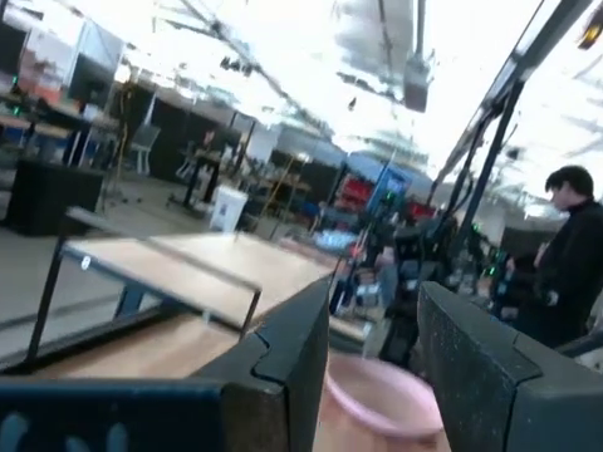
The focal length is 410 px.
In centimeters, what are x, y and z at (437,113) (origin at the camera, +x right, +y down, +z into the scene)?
(173.6, -143.2, 503.5)

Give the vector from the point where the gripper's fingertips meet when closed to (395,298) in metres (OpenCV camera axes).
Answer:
(0.125, 0.092, 0.514)

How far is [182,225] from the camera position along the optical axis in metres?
4.985

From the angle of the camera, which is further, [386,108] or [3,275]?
[386,108]

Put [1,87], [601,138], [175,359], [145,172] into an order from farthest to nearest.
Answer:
1. [145,172]
2. [601,138]
3. [1,87]
4. [175,359]

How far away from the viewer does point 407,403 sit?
637 mm

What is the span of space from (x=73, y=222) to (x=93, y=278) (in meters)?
2.931

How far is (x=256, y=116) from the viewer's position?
5407 mm

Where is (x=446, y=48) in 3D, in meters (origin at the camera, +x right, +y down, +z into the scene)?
(1.428, -1.751, 3.878)

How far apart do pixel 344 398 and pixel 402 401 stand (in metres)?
0.130

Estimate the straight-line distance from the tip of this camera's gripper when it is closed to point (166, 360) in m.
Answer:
0.504

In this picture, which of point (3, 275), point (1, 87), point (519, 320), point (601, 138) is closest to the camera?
point (519, 320)

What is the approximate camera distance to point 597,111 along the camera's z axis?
3867 mm

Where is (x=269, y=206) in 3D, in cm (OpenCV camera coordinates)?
(-41.6, -26.1, 554.3)

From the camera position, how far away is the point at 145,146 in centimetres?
541.9

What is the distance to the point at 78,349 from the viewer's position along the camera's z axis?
498 mm

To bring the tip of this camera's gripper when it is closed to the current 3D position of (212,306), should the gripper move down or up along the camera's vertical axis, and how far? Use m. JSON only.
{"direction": "down", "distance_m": 0.051}

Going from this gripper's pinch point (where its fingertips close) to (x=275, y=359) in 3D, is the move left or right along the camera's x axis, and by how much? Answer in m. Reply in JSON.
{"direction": "left", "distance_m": 0.025}

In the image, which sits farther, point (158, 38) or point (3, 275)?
point (158, 38)

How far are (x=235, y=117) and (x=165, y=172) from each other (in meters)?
1.176

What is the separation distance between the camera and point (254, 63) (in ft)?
17.246

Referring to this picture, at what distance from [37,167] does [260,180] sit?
8.813 ft

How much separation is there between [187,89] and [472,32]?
349.9cm

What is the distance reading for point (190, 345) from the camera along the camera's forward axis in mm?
603

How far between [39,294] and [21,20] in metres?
2.823

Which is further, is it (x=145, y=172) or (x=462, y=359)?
(x=145, y=172)

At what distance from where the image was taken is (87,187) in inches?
143.52
